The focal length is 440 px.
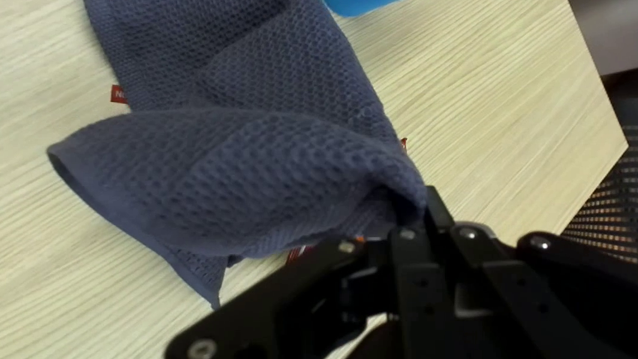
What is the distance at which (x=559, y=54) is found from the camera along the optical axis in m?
0.594

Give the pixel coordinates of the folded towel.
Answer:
(234, 167)

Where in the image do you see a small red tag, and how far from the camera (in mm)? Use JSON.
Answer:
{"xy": [118, 94], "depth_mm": 338}

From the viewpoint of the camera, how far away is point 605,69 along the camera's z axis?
1.589m

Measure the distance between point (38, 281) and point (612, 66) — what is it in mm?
1841

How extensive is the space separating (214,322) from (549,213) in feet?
1.900

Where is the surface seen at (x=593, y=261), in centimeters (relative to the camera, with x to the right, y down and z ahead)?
(7.0, 2.1, 11.0)

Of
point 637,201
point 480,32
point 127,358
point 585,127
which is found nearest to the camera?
point 127,358

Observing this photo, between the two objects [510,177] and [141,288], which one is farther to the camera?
[510,177]

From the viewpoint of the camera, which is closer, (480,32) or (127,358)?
(127,358)

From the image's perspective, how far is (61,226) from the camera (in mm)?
320

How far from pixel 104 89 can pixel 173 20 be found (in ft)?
0.257

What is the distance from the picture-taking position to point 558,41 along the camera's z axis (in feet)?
1.947

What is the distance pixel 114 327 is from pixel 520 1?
0.585m

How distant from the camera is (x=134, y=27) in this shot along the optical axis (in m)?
0.319

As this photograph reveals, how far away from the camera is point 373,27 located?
45.0 cm

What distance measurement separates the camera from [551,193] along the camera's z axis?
1.887 ft

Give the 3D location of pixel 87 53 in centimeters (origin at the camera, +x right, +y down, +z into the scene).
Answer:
(-17.2, -9.4, 33.0)

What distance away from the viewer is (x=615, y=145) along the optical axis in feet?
2.128
